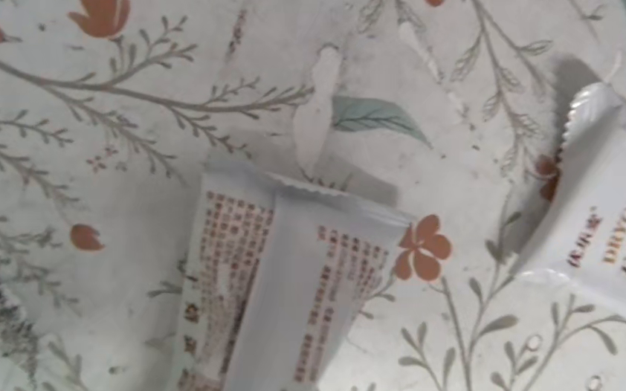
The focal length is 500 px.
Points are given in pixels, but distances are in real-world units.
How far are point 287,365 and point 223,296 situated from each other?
0.068 feet

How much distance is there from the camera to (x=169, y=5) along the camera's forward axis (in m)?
0.113

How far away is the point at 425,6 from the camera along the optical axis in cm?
12.5

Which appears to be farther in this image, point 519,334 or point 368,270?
point 519,334

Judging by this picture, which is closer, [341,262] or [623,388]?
[341,262]

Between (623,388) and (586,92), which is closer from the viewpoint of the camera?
(586,92)

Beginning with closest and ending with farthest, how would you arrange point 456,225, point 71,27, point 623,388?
point 71,27
point 456,225
point 623,388

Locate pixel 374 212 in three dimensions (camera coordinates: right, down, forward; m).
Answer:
(0.015, 0.004, 0.127)

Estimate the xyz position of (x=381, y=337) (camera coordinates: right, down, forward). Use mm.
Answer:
(19, 37, 140)

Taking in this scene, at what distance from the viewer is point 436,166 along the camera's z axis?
133 mm

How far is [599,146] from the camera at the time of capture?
12.9cm

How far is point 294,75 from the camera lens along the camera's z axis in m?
0.121

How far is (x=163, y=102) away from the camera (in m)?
0.116

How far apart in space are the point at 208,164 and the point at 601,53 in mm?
112

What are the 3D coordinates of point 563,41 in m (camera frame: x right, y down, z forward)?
(0.068, -0.040, 0.135)

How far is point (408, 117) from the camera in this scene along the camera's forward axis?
129mm

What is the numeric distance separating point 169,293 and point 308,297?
3.5 centimetres

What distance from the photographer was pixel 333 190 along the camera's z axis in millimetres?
127

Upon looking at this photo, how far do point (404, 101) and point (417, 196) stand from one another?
0.95 inches

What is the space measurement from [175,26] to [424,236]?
8.1cm

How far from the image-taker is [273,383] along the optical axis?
11.4 cm

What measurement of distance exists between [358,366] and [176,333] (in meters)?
0.050

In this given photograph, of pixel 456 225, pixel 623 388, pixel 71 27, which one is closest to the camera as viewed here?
pixel 71 27
